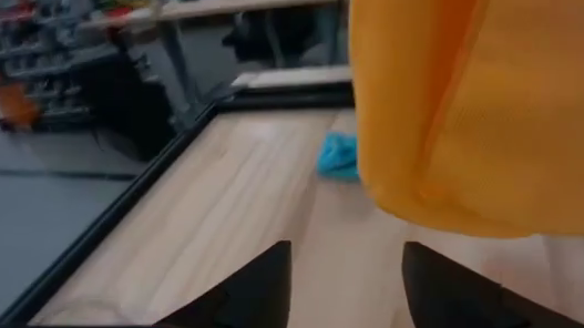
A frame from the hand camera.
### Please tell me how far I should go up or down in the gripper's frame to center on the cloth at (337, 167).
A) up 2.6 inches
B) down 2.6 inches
B

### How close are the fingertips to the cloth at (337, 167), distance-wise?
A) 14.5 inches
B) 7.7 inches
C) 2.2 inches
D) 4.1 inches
A

